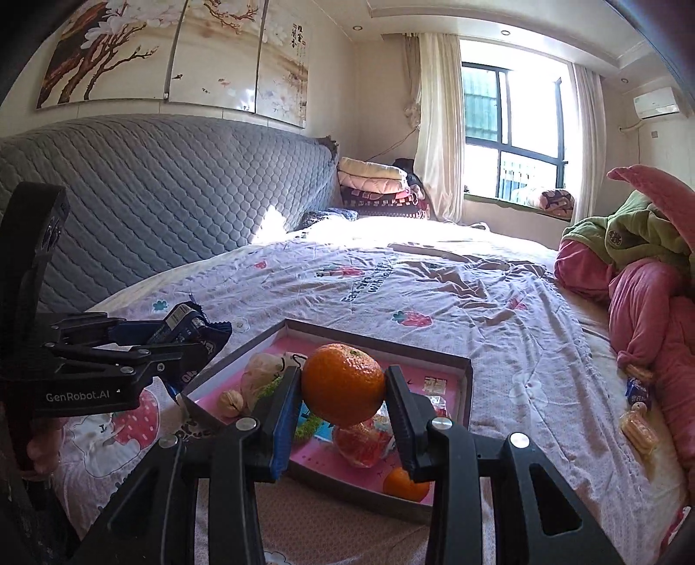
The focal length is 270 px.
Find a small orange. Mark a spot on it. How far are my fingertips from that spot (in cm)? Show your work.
Where the fingertips would meet: at (347, 377), depth: about 12.9 cm
Small orange: at (343, 383), depth: about 10.3 cm
Ahead = object depth - fingertip depth = 10.3 - 12.9 = -2.6 cm
Right of the fingertips: about -0.2 cm
Down from the fingertips: about -0.5 cm
Total distance = sqrt(ahead^2 + right^2 + down^2) = sqrt((-2.6)^2 + (-0.2)^2 + (-0.5)^2) = 2.7 cm
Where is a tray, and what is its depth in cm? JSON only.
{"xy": [317, 463], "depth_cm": 22.1}
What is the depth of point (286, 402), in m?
0.087
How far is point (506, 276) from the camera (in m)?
0.717
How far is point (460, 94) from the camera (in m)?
1.843
